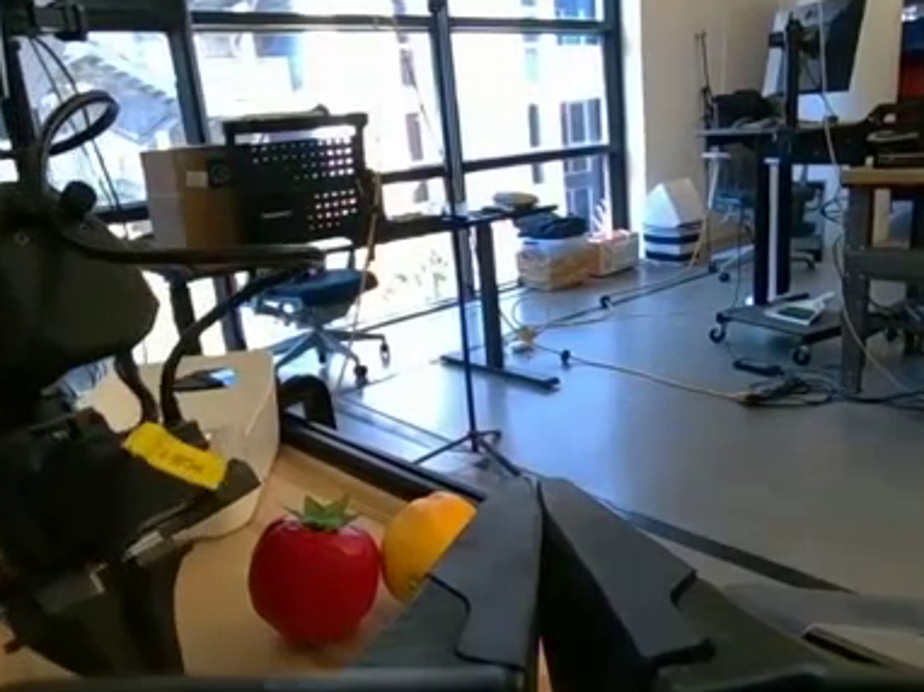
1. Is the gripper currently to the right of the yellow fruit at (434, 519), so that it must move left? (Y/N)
Y.
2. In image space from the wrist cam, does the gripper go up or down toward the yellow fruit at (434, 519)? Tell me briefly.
Go down to aim at the yellow fruit at (434, 519).
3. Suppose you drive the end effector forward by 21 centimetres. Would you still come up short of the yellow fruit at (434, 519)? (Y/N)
Y.
